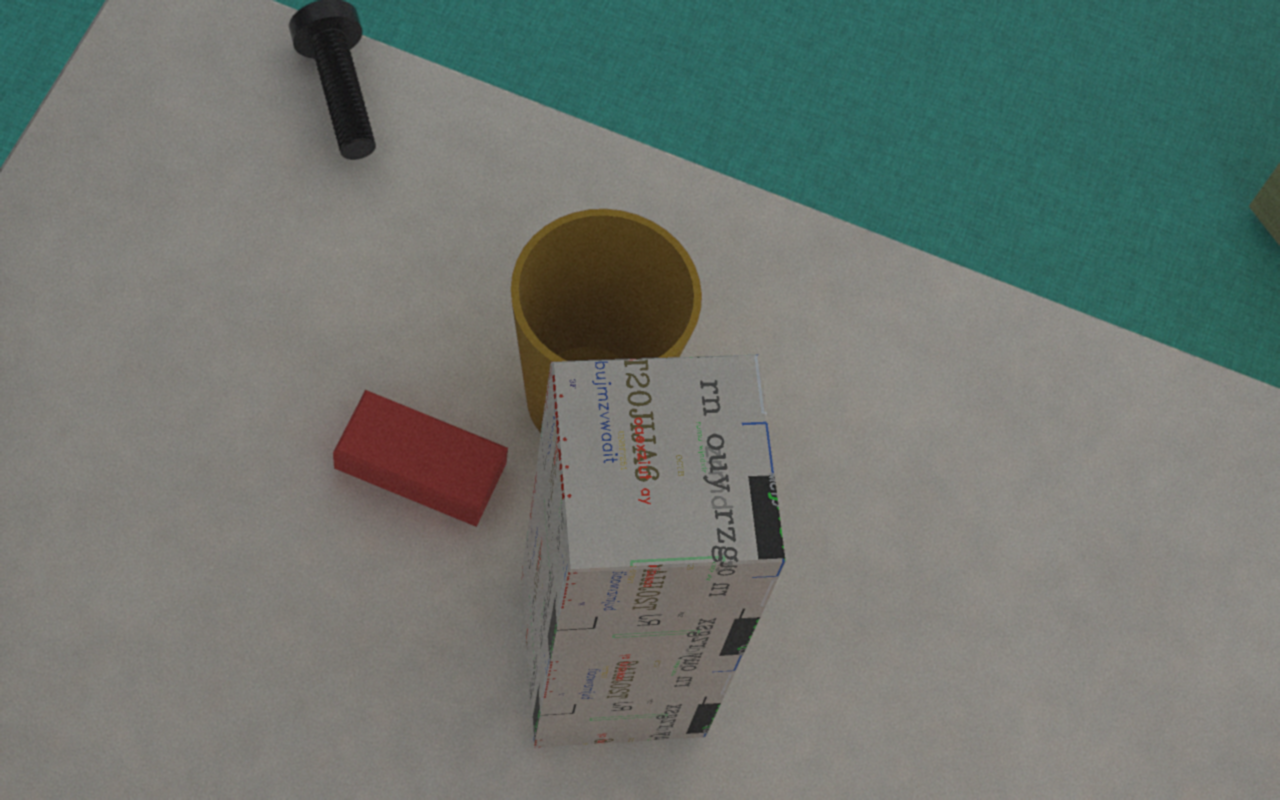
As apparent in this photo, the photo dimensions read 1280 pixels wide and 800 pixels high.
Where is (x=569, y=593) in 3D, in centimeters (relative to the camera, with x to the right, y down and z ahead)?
(-2.1, 5.9, 64.1)

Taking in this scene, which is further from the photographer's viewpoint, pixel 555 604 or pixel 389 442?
pixel 389 442

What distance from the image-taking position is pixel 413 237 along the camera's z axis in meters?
0.88

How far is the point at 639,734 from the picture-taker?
2.594 feet

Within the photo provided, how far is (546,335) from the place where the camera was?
0.84m

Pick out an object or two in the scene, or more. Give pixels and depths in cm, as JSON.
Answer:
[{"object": "cup", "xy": [600, 295], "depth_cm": 83.3}, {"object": "box", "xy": [647, 545], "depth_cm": 62.9}]

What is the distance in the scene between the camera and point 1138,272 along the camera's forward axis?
1.65 metres

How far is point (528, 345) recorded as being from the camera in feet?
2.52

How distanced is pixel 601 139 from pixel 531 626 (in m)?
0.24

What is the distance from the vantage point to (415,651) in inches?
31.74

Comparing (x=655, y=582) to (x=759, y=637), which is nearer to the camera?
(x=655, y=582)

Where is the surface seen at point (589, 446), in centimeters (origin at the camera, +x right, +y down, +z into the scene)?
(-1.5, 1.4, 64.1)

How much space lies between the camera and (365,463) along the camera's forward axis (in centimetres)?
81.8

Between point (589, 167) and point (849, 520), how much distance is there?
19.2 centimetres

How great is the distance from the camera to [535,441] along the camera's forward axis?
0.85 m

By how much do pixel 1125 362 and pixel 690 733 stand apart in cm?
25.3

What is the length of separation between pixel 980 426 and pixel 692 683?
0.663 ft

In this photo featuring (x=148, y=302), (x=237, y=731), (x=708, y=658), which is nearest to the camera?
(x=708, y=658)
